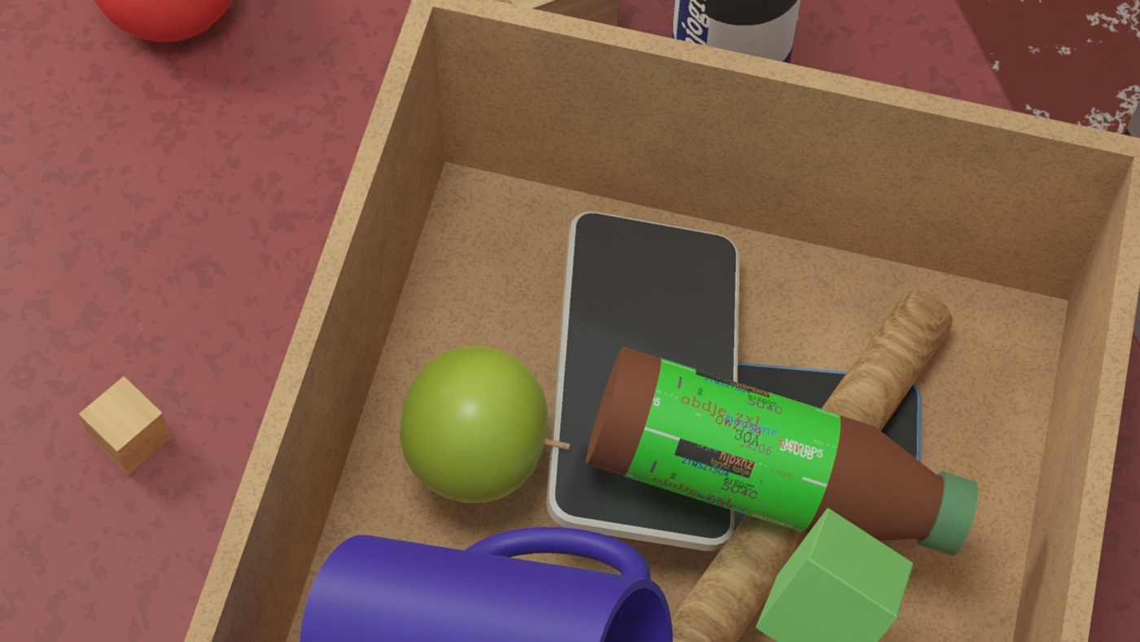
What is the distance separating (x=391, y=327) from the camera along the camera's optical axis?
913mm

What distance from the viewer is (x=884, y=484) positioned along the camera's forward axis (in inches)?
31.08

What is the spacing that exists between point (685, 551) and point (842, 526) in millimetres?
131

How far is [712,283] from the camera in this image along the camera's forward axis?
89.6 centimetres

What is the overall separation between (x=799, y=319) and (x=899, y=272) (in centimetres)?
5.1

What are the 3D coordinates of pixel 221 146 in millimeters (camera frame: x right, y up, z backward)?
(-158, 79, -959)

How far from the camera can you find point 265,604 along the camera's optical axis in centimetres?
79.3

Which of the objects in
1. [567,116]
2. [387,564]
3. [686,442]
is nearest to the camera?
[387,564]

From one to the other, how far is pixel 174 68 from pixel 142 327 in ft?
0.443

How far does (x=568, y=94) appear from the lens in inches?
34.66

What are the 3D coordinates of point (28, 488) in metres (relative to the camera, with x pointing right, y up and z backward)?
(-0.225, -0.070, -0.880)

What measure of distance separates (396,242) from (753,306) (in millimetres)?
159

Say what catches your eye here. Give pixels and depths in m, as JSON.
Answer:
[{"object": "phone", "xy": [653, 314], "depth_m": 0.880}, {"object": "mug", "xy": [485, 591], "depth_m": 0.708}]

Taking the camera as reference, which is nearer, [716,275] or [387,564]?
[387,564]

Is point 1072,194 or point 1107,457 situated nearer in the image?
point 1107,457

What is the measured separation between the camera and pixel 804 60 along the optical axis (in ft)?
3.228

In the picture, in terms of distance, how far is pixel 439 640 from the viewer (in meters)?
0.704

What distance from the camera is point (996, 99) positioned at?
0.975 meters
